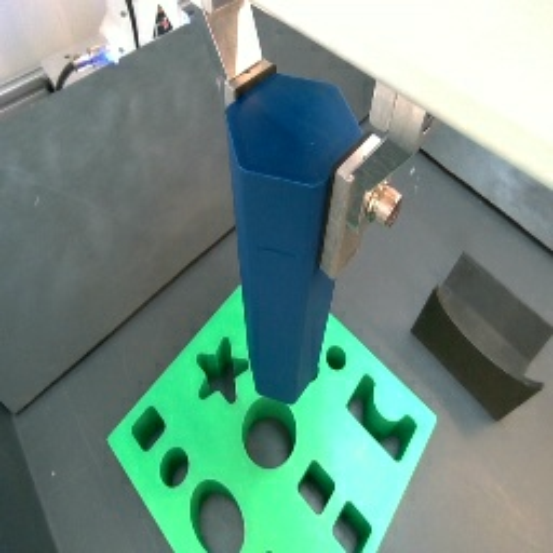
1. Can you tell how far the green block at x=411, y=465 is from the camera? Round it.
roughly 0.31m
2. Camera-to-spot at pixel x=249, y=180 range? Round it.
roughly 0.12m
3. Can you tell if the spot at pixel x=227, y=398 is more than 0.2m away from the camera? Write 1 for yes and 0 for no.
1
